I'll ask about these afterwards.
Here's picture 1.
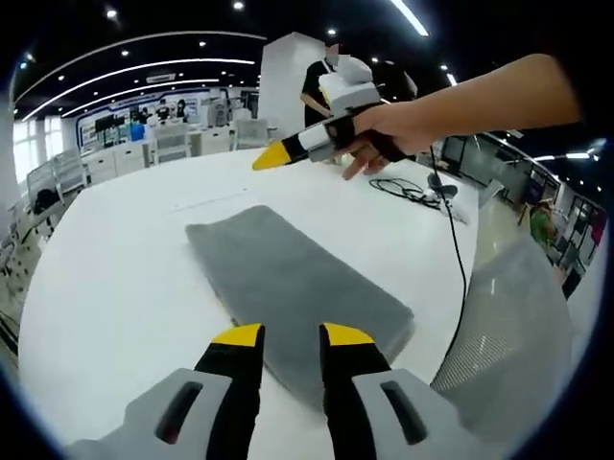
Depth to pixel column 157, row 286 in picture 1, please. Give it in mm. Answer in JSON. {"result_mm": 239}
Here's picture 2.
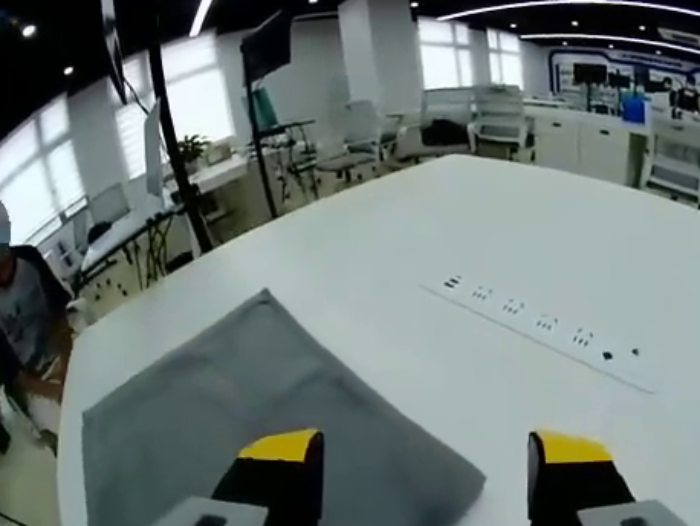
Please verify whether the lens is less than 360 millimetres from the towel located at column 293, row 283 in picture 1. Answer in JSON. {"result": true}
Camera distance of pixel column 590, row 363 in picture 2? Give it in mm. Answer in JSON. {"result_mm": 224}
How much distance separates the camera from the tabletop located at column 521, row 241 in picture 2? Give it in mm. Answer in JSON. {"result_mm": 436}
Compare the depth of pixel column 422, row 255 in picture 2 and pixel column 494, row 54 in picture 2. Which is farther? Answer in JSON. {"result": "pixel column 494, row 54 in picture 2"}
